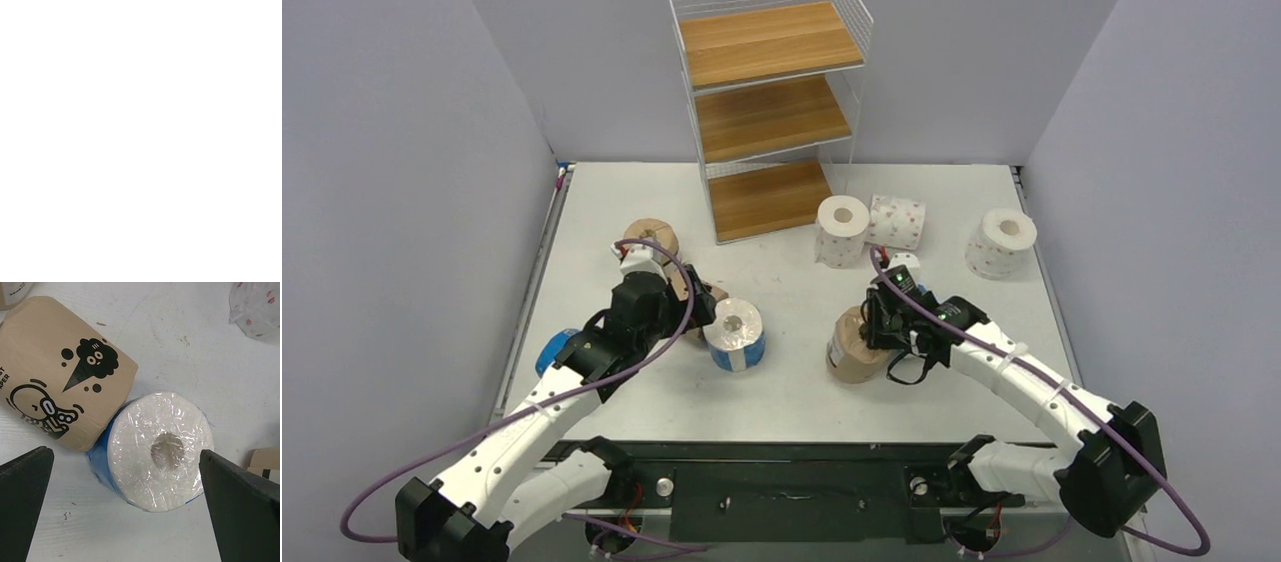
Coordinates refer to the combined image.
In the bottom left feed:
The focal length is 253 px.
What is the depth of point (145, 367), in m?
0.342
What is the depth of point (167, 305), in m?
0.360
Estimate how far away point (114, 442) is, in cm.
21.1
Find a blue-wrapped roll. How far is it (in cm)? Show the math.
Position in the image: (162, 451)
Edges: (124, 499), (196, 405)
Apparent span = √((196 - 124)² + (499 - 405)²) = 118 px
Real span ≈ 10.9 cm
Depth = focal length · real span / apparent span = 253 · 10.9 / 118 = 23.4 cm
